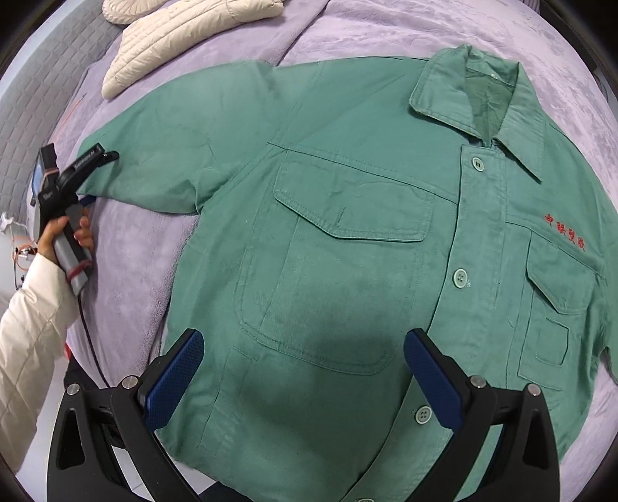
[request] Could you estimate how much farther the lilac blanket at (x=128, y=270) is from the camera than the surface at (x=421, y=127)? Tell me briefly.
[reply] 1.2 inches farther.
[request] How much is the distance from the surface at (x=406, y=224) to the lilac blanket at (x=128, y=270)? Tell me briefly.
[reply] Somewhere around 11.1 inches.
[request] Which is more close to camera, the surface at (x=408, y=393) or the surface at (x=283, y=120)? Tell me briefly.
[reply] The closer one is the surface at (x=408, y=393).
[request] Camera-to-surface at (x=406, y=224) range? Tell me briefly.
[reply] That's 6.9 inches.
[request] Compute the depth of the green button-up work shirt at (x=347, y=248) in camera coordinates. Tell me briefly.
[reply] Roughly 7.1 inches from the viewpoint.
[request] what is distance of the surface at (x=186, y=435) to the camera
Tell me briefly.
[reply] Close to 7.2 inches.
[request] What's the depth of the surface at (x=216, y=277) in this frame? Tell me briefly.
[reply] That's 7.7 inches.
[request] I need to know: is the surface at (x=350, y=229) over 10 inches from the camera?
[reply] No.
